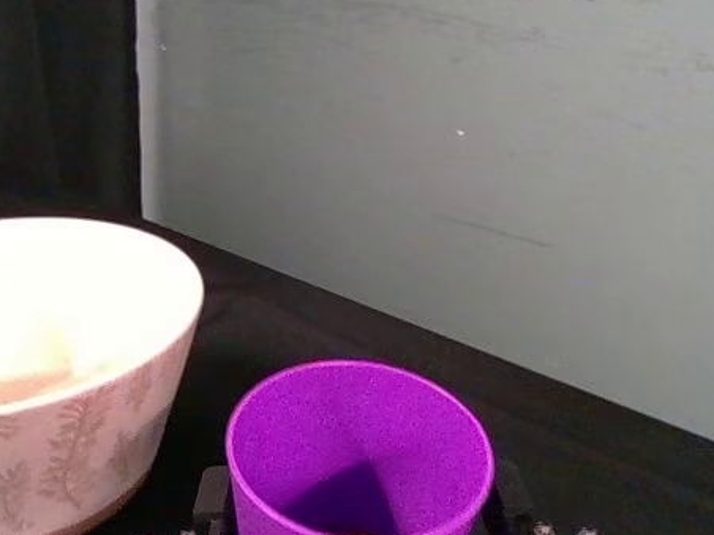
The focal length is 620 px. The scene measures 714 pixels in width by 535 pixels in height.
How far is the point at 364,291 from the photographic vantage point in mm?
767

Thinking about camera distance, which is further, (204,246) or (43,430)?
(204,246)

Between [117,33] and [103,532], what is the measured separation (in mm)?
669

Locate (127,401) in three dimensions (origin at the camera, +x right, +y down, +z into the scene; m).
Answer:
(-0.069, 0.041, 0.184)

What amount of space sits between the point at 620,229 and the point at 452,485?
0.502 metres

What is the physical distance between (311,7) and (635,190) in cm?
37.6

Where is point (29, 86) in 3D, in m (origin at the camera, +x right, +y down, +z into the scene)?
(-0.403, -0.224, 0.733)

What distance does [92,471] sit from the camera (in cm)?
19.0

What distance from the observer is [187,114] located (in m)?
0.800

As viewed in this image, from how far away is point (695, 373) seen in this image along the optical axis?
0.610m

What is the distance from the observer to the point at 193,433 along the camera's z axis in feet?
0.889

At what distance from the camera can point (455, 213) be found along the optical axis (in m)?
0.668

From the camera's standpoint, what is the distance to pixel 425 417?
15.5 cm

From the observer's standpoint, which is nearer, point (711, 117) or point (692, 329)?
point (711, 117)

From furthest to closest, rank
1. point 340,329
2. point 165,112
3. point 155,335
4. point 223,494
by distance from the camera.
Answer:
point 165,112 > point 340,329 > point 155,335 > point 223,494

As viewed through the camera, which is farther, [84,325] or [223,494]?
[84,325]

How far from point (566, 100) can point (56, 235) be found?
467mm

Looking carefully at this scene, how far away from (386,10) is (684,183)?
1.057 feet

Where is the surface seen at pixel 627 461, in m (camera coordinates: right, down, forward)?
(0.123, 0.088, 0.291)

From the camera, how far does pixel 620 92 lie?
1.802ft

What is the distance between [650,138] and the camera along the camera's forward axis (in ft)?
1.808

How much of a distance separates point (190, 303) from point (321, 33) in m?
0.516

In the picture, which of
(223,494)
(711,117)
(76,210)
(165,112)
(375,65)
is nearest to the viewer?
(223,494)
